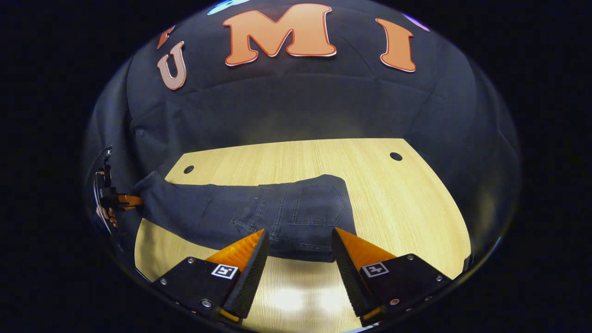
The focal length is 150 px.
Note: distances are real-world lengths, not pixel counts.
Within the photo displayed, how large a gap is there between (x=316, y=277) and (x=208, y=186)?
0.238 m

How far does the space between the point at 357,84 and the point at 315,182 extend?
0.674 feet

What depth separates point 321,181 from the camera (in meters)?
0.182

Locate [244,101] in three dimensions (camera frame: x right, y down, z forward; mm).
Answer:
(-102, -151, 247)

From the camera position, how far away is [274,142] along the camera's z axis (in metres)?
0.328

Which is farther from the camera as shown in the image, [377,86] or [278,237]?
[377,86]

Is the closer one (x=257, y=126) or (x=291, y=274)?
(x=291, y=274)

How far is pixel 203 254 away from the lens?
0.137m

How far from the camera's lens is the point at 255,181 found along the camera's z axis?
0.241 meters

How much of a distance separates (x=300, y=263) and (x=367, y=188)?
148 millimetres

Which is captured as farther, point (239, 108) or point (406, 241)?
point (239, 108)

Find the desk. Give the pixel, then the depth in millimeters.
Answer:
[406,203], 164 millimeters

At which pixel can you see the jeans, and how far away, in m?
(258, 211), 0.170 m

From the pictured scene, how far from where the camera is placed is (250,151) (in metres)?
0.316

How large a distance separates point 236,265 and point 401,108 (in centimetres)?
37.0

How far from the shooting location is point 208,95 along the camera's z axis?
232 millimetres

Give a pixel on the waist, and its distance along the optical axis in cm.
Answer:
(347,208), 15.3 cm

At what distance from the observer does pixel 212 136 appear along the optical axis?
1.057 feet

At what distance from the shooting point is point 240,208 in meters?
0.181

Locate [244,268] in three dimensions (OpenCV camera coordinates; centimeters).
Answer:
(-3.5, 7.6, 7.4)
